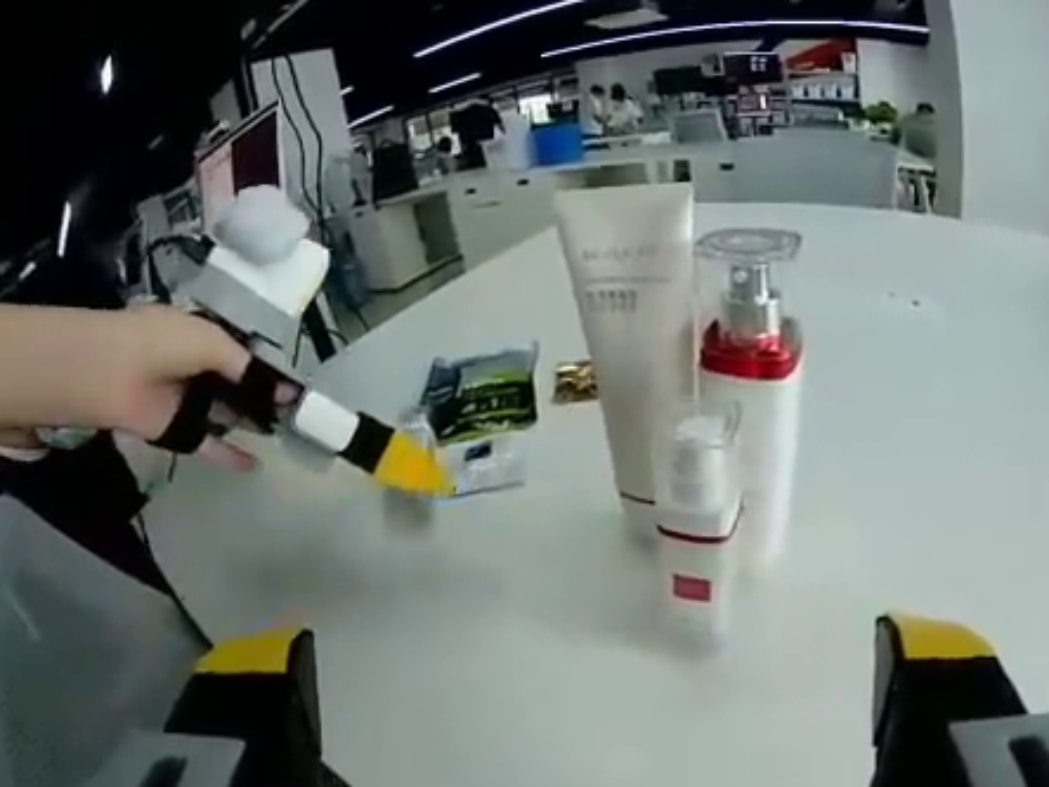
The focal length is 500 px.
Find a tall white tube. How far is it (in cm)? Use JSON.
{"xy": [627, 235], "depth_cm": 18.7}
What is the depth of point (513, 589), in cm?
25.7
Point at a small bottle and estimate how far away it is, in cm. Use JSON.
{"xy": [700, 499], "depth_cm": 16.0}
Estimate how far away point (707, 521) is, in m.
0.162
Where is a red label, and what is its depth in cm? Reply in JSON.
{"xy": [683, 587], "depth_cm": 18.3}
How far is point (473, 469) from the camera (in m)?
0.353
